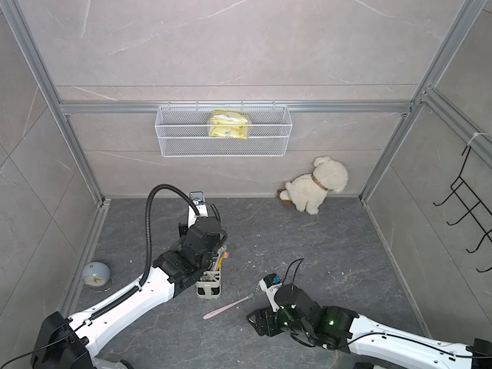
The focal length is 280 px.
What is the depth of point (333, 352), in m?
0.826
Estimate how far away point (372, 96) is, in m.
0.929
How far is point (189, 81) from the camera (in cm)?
88.6
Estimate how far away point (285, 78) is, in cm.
87.9
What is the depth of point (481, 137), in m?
0.702
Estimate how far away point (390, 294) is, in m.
0.947
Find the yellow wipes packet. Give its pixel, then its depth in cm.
(225, 123), 89.5 cm
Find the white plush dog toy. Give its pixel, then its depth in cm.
(307, 192), 111.6 cm
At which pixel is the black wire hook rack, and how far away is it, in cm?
(460, 181), 77.5 cm
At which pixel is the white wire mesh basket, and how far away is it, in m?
(197, 130), 0.917 m
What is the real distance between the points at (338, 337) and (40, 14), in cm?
108.5
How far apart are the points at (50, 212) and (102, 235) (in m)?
0.226
